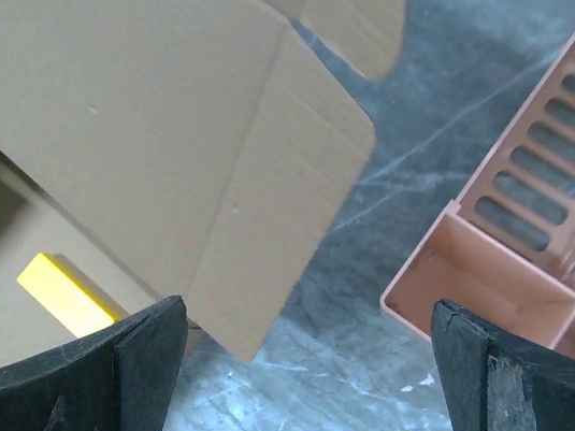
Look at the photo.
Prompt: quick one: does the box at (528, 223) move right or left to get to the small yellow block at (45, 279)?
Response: left

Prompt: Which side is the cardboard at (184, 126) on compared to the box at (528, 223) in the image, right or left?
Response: left

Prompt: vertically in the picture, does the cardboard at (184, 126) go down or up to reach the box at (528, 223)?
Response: down

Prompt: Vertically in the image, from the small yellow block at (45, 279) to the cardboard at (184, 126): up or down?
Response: up

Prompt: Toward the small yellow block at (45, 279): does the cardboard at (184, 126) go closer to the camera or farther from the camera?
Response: farther

